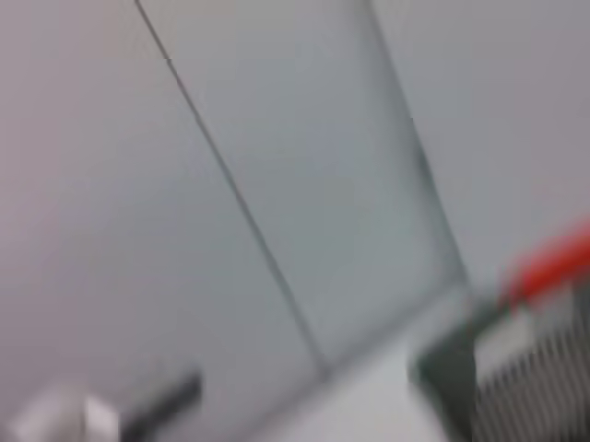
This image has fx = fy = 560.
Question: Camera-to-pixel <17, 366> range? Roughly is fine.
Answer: 71 centimetres.

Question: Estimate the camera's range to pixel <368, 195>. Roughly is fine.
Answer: 80 centimetres.

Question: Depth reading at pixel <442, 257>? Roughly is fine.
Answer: 87 centimetres.

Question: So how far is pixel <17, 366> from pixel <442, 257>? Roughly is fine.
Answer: 61 centimetres.

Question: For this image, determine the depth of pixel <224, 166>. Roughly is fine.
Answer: 72 centimetres.

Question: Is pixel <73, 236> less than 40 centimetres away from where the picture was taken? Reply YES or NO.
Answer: NO.

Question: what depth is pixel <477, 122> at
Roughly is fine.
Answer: 72 centimetres.

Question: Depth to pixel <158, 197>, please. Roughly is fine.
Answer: 71 centimetres.

